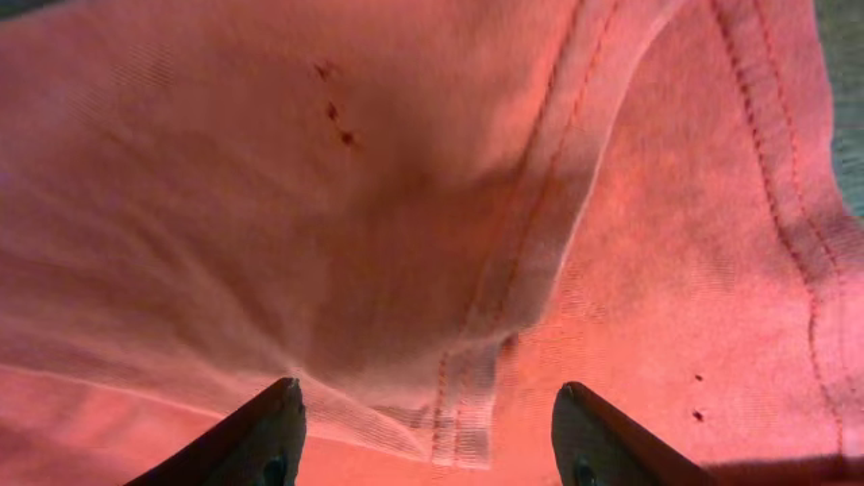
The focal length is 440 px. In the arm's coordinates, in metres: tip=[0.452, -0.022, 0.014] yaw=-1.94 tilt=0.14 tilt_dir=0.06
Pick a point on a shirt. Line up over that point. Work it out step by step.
Shirt: pixel (270, 203)
Going straight down, the gripper lands at: (431, 357)
Gap right in the picture ≈ -0.039 m
Gap up in the picture ≈ 0.038 m
Picture right, in the arm's axes = (cos(yaw), sin(yaw)) = (cos(-1.94), sin(-1.94)) = (-0.361, -0.933)
Picture up, in the arm's axes = (-sin(yaw), cos(yaw)) = (0.933, -0.361)
Move = gap right · picture right + gap up · picture up = -0.039 · (-0.361, -0.933) + 0.038 · (0.933, -0.361) = (0.050, 0.023) m
Target = tip + move = (0.452, -0.022) + (0.050, 0.023) = (0.502, 0.001) m
Distance to move = √(0.050² + 0.023²) = 0.055 m
Lined up to begin with (within 0.02 m)? 0.055 ≥ 0.02, so no
